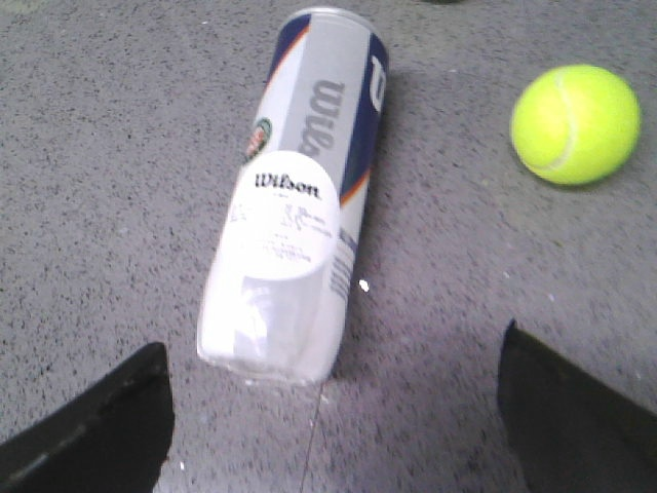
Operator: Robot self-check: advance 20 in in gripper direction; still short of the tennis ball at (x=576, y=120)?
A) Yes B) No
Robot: B)
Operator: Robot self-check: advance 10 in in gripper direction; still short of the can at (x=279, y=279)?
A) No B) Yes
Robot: A)
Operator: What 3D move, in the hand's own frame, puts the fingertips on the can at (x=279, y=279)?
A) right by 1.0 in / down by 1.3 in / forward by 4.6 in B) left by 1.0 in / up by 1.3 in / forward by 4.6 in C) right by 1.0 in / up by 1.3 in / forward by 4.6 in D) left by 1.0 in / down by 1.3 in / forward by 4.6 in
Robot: D)
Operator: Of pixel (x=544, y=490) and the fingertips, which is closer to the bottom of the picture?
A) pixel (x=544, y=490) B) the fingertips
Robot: A)
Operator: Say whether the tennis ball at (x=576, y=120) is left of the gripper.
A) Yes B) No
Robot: B)
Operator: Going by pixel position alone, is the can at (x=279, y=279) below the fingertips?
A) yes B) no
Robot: B)
